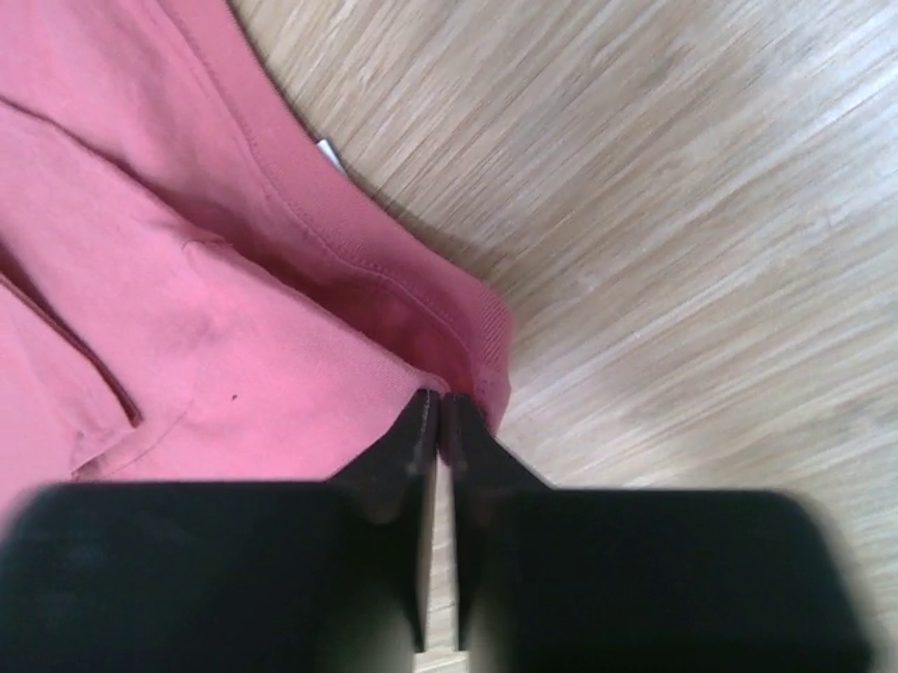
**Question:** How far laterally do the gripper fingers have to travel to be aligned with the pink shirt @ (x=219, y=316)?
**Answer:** Left: 9cm.

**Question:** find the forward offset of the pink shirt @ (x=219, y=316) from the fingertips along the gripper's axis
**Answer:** 6cm.

